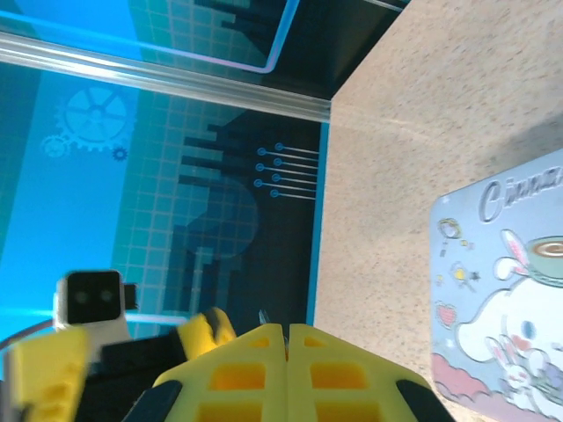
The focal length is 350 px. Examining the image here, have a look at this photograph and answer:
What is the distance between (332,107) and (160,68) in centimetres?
37.4

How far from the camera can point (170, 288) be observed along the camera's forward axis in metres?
0.70

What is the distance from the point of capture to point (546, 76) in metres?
0.25

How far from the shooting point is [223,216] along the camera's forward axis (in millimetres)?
745

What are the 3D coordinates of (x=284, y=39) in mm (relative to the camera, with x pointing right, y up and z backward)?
(3, 309, -603)

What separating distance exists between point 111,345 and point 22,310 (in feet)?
1.75

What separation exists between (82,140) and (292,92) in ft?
1.50

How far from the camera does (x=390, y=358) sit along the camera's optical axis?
40.3 centimetres

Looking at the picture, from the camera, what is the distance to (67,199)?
0.68 meters

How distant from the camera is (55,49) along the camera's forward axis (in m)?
0.68

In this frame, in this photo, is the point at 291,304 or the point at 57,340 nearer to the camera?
the point at 57,340

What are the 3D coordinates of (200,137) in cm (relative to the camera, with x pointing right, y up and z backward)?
(-18.1, 16.9, -75.5)

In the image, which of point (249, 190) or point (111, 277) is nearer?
point (111, 277)

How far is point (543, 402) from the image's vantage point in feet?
0.50

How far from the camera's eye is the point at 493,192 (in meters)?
0.19

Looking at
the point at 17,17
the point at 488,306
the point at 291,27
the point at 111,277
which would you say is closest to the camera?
the point at 488,306

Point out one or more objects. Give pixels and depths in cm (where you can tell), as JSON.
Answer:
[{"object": "key", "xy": [262, 315]}, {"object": "tin", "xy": [510, 291], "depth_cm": 17.4}]

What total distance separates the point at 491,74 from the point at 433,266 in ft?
0.64
